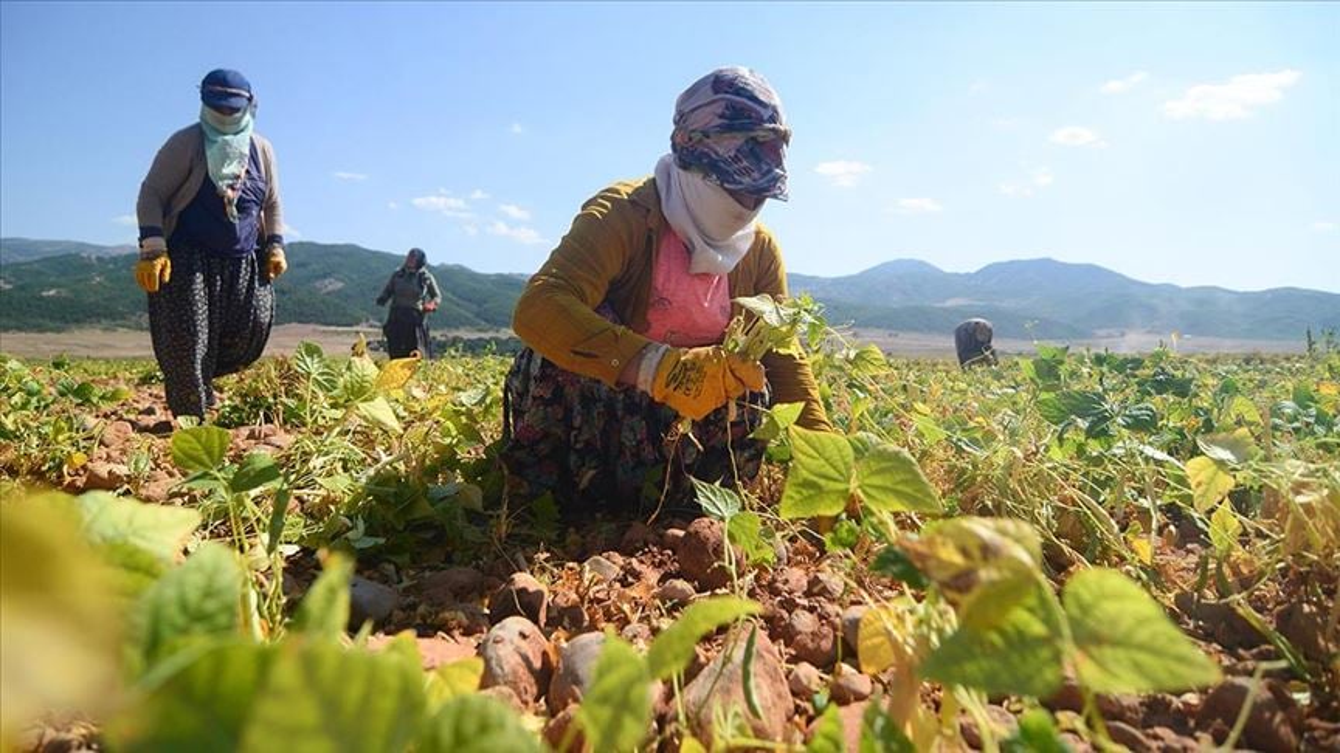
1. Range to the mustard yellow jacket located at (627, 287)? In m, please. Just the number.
2.22
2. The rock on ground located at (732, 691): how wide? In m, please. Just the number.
0.14
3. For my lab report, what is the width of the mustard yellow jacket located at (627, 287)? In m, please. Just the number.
0.63
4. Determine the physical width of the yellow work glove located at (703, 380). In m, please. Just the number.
0.14
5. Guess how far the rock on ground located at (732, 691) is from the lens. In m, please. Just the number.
1.19
